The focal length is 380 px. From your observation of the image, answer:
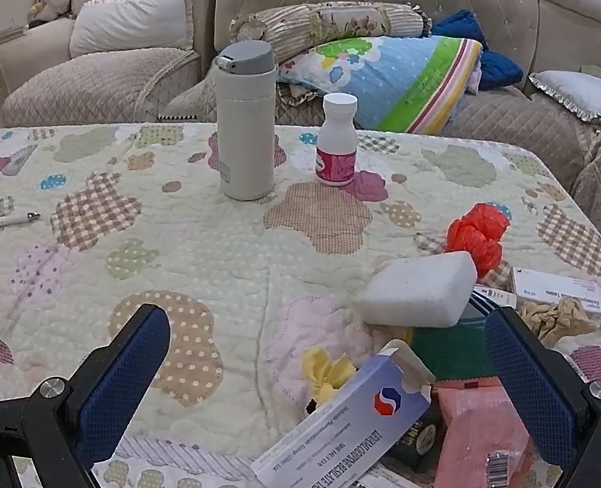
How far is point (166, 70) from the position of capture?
1.272 metres

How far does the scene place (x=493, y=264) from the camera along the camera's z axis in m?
0.315

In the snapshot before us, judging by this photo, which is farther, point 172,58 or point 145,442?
point 172,58

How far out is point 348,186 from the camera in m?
0.457

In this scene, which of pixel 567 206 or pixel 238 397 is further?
pixel 567 206

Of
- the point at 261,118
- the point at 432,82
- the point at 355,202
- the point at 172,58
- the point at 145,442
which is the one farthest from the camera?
the point at 172,58

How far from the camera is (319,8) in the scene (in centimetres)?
94.5

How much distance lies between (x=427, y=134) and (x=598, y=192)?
64.8cm

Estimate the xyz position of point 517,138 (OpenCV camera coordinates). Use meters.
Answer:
(0.677, -0.319, 0.999)

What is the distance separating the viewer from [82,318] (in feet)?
0.953

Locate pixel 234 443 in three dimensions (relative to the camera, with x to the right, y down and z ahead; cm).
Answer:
(-4.6, 13.6, 22.7)

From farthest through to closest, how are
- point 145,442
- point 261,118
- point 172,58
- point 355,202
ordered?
point 172,58 → point 355,202 → point 261,118 → point 145,442

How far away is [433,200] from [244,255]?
0.796 feet

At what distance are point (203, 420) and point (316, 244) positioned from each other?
206 millimetres

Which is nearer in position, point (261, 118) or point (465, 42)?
point (261, 118)

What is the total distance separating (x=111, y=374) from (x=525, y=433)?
22.3 cm

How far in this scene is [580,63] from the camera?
1.321 metres

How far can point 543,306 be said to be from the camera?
272 mm

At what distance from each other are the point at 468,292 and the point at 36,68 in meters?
1.811

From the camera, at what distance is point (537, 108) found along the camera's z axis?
1079 millimetres

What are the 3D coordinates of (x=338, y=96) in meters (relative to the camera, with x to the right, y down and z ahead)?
(0.043, -0.170, 0.409)

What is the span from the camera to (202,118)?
3.411 feet

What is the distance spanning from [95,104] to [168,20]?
0.635 metres
